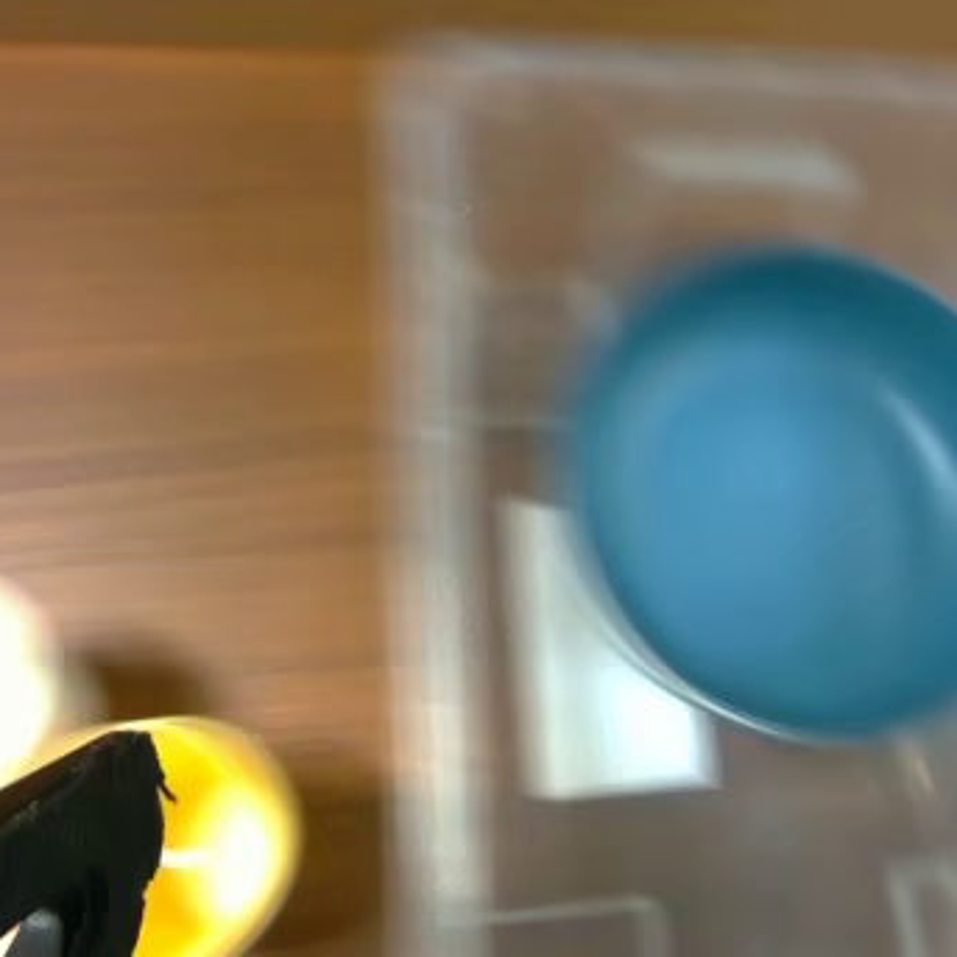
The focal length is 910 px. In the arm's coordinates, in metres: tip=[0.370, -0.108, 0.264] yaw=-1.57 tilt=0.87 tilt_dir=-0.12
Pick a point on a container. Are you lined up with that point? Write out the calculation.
Container: at (620, 830)
Spot straight below the gripper: (495, 822)
Error right in the picture ≈ 0.050 m
Error up in the picture ≈ -0.002 m
Picture right, in the arm's axes = (cos(yaw), sin(yaw)) = (cos(-1.57), sin(-1.57)) = (0.001, -1.000)
Picture up, in the arm's axes = (-sin(yaw), cos(yaw)) = (1.000, 0.001)
Move = error right × picture right + error up × picture up = 0.050 × (0.001, -1.000) + (-0.002) × (1.000, 0.001) = (-0.002, -0.050) m
Goal = tip + move = (0.370, -0.108) + (-0.002, -0.050) = (0.368, -0.158) m
Distance to move = √((-0.002)² + (-0.050)²) = 0.050 m
Lined up (within 0.02 m)? 0.050 ≥ 0.02, so no
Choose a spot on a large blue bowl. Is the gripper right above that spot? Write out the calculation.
Large blue bowl: at (807, 478)
Spot straight below the gripper: (495, 822)
Error right in the picture ≈ 0.128 m
Error up in the picture ≈ 0.142 m
Picture right, in the arm's axes = (cos(yaw), sin(yaw)) = (cos(-1.57), sin(-1.57)) = (0.001, -1.000)
Picture up, in the arm's axes = (-sin(yaw), cos(yaw)) = (1.000, 0.001)
Move = error right × picture right + error up × picture up = 0.128 × (0.001, -1.000) + 0.142 × (1.000, 0.001) = (0.142, -0.128) m
Goal = tip + move = (0.370, -0.108) + (0.142, -0.128) = (0.512, -0.236) m
Distance to move = √(0.142² + (-0.128)²) = 0.191 m
Lined up (within 0.02 m)? 0.191 ≥ 0.02, so no
